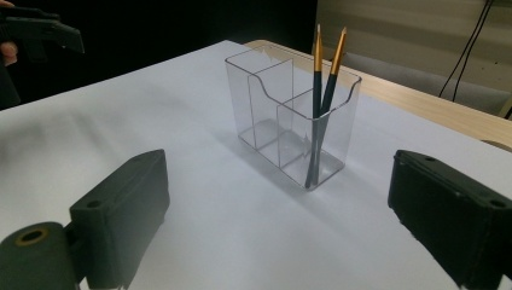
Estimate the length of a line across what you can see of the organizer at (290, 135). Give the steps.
Actual size ≈ 13.1 cm
Opposite edges: (231, 99), (349, 135)
Size in pixels = √((349 − 231)² + (135 − 99)²) = 123 px
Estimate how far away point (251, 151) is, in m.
0.310
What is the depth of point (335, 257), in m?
0.202
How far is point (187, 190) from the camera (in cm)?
27.0
